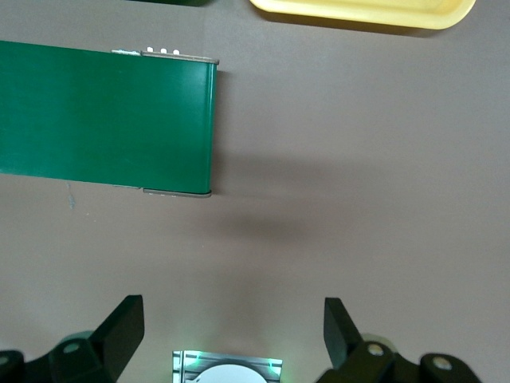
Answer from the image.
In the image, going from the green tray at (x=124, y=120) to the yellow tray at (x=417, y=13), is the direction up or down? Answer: up
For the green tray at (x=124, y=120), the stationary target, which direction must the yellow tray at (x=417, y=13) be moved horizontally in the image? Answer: left
